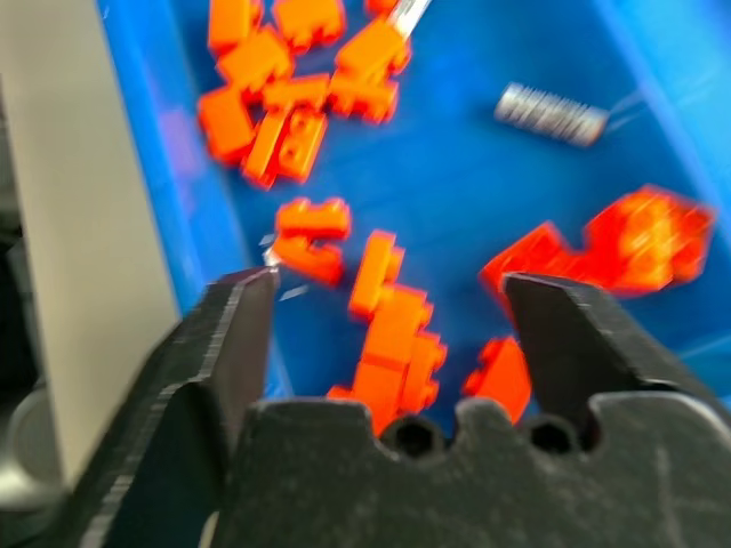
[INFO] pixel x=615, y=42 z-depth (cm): 19.9
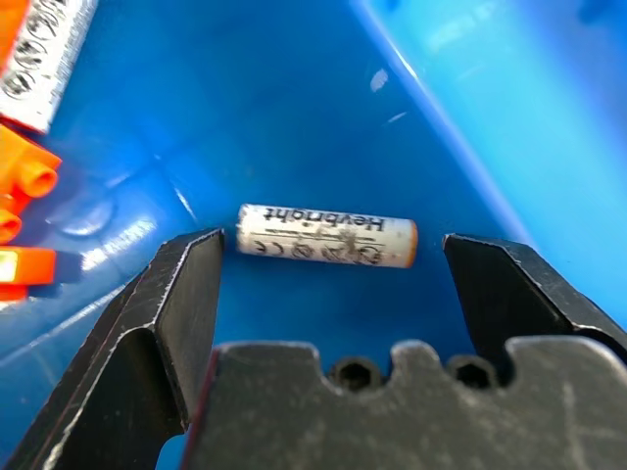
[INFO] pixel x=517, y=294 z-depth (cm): 7.2
